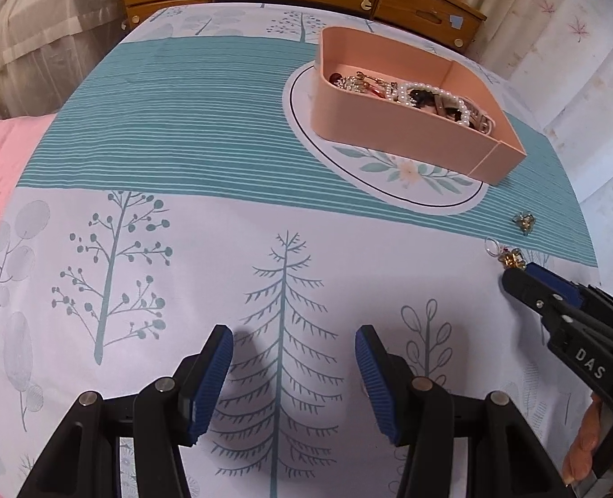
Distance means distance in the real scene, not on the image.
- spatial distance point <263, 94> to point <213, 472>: 26.1 centimeters
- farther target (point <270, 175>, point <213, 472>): point <270, 175>
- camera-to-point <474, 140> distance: 16.8 centimeters
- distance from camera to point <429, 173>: 19.7 centimeters
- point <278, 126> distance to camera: 18.9 centimeters
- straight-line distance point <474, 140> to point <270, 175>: 15.2 centimeters
